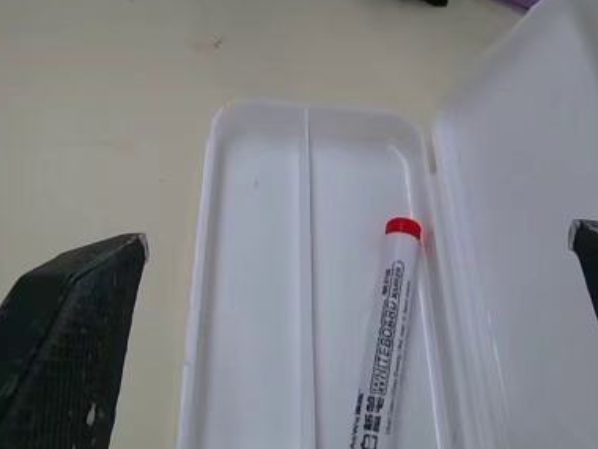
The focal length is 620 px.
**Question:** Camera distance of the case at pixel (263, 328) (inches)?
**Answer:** about 8.5 in

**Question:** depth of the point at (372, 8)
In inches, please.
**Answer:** about 12.1 in

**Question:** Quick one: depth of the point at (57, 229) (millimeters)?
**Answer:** about 223 mm

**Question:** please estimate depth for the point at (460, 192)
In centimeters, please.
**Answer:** about 23.2 cm

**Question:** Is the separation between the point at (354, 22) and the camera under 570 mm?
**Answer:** yes

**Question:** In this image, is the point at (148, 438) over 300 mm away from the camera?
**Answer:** no

